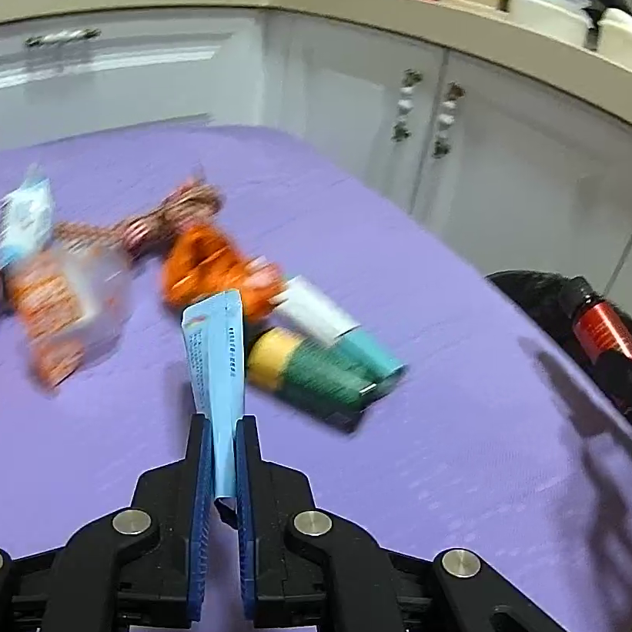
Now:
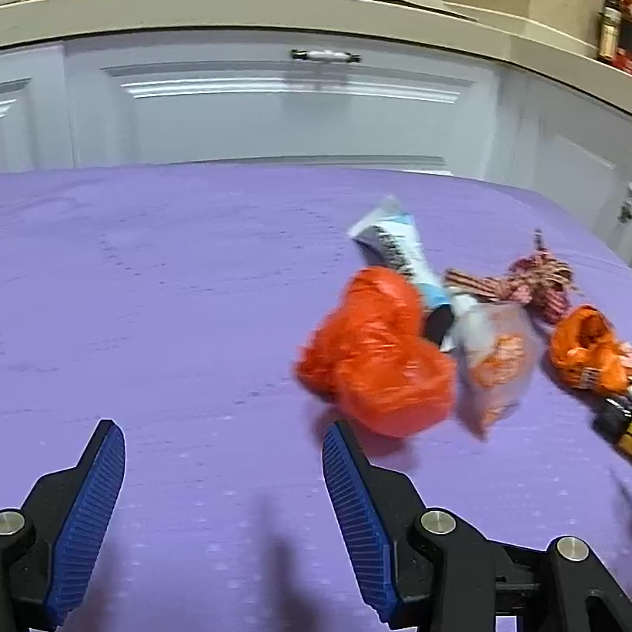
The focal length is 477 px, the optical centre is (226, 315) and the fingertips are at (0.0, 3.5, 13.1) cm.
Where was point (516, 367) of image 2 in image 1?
[66, 311]
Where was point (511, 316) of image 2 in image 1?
[64, 257]
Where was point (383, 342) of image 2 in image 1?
out of view
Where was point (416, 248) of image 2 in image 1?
[39, 210]
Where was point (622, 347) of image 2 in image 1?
[250, 266]
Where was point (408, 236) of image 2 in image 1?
[37, 201]
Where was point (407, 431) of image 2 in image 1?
out of view
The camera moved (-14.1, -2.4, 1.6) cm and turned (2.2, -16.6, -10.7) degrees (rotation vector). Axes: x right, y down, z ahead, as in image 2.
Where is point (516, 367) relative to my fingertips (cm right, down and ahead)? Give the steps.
In image 1: (66, 311)
Lens distortion: too large to triangulate
Depth ≈ 18.7 cm
Right of the camera ≈ 13.2 cm
Down from the camera ≈ 2.4 cm
From the fingertips = (right, down, depth) − fingertips = (13.2, 2.4, 18.7) − (0.0, 3.5, 13.1) = (13.2, -1.1, 5.6) cm
Is that point where the fingertips would close? no
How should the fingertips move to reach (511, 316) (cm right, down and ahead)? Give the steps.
In image 1: (64, 257)
Lens distortion: too large to triangulate
Depth ≈ 19.3 cm
Right of the camera ≈ 13.2 cm
Down from the camera ≈ 0.0 cm
From the fingertips = (right, down, depth) − fingertips = (13.2, 0.0, 19.3) − (0.0, 3.5, 13.1) = (13.2, -3.5, 6.2) cm
Is that point where the fingertips would close? no
